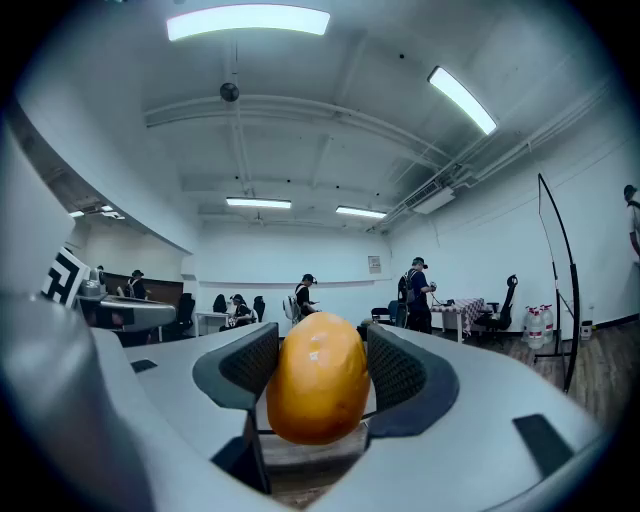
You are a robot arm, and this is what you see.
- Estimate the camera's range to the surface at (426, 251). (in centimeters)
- 369.8 cm
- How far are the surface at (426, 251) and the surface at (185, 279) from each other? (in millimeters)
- 6812 mm
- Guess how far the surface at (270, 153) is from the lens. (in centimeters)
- 247.7 cm
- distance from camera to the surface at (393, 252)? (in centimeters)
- 493.7 cm
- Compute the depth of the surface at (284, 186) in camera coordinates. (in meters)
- 3.290 m
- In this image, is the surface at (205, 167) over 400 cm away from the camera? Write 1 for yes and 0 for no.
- 0
